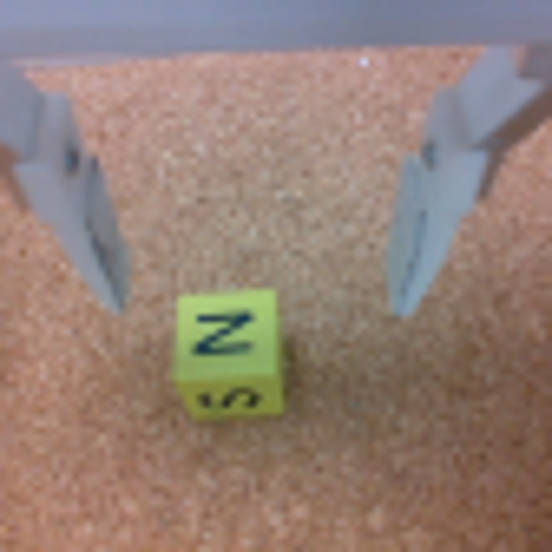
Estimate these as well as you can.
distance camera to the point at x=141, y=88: 14.1 inches.
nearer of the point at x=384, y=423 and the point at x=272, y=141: The point at x=384, y=423.
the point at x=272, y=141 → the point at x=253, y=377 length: 5.6 inches.
